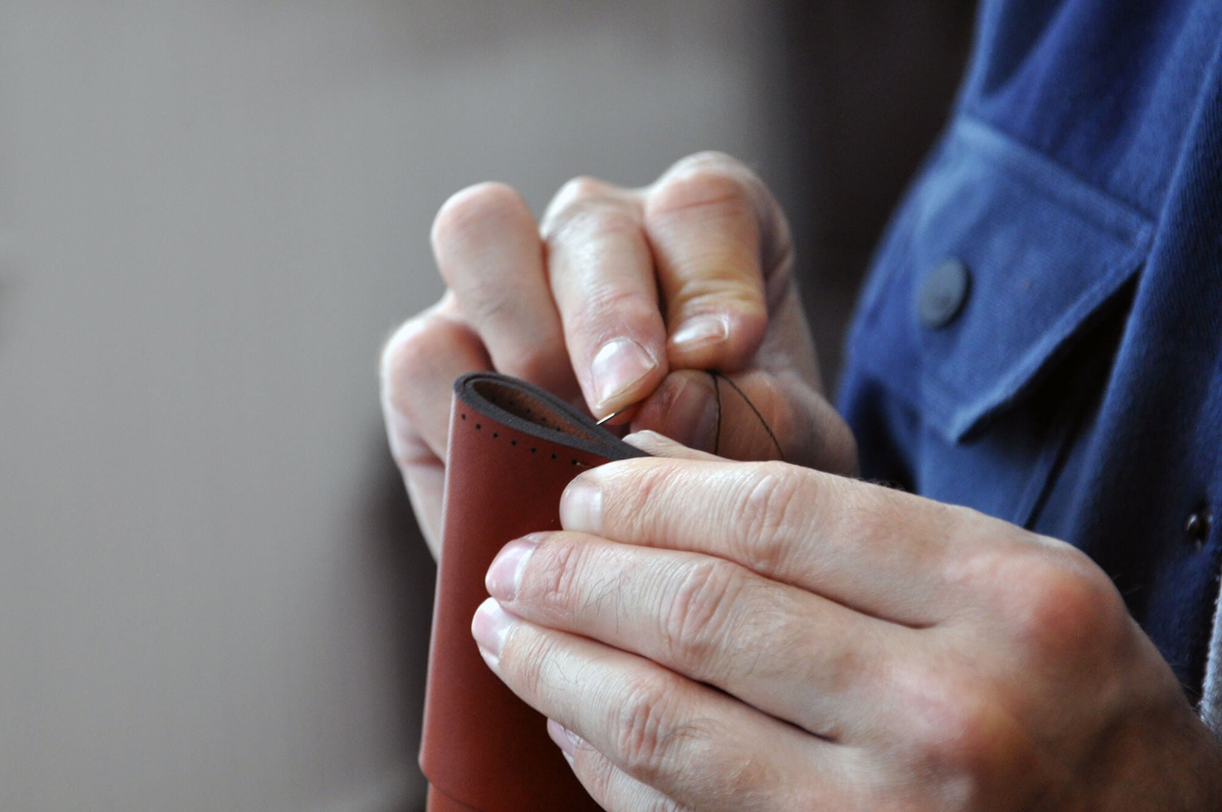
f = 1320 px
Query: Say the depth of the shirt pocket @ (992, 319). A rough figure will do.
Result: approx. 38 centimeters
